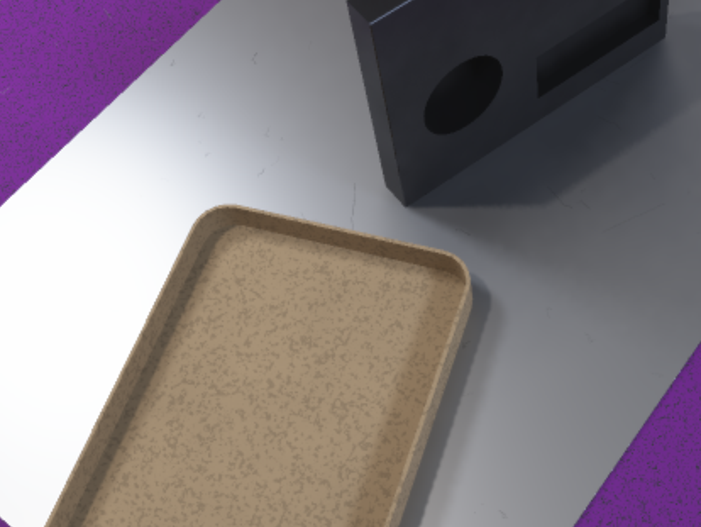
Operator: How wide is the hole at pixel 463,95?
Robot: 5.4 cm
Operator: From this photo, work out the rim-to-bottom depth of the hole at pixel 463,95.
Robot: 1.9 cm
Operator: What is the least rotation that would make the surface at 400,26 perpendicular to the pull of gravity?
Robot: 90 deg
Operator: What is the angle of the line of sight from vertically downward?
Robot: 32 deg
